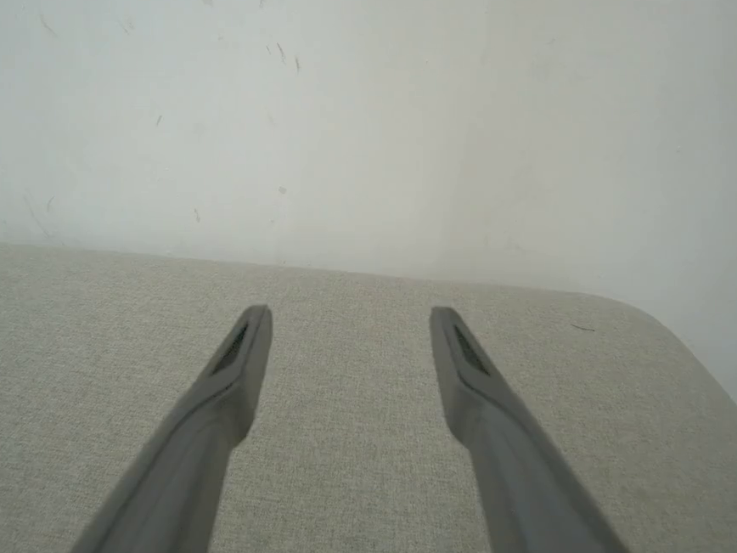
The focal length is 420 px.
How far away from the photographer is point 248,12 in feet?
1.436

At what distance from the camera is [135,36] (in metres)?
0.458

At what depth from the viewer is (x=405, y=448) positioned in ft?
0.873

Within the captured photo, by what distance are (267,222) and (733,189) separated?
0.584m

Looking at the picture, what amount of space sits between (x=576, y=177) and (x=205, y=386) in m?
0.533

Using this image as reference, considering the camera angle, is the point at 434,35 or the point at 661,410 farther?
the point at 434,35

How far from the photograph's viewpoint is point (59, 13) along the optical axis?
449 millimetres

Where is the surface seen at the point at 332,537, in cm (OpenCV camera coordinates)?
(-1.9, 13.5, 21.9)

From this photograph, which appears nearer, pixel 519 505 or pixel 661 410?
pixel 519 505

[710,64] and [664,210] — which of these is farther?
[664,210]

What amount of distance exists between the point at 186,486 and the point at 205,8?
518 millimetres

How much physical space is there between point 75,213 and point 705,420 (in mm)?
769

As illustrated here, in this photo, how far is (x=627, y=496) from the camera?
0.257 m

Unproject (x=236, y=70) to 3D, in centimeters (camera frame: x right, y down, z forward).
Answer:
(-15.4, -23.9, 47.2)

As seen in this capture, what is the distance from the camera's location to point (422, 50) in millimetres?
447

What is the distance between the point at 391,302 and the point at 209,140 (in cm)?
31.9

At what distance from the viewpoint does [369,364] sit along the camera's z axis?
326 mm

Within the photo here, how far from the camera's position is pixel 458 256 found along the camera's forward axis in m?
0.583

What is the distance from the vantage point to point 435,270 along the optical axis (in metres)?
0.599

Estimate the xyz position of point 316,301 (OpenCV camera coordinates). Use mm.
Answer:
(-51, 24, 402)

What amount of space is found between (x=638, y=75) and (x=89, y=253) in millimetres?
634

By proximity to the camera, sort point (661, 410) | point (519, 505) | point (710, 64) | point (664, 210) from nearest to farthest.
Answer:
point (519, 505) < point (661, 410) < point (710, 64) < point (664, 210)

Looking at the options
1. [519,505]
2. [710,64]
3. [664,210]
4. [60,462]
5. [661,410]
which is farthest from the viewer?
[664,210]
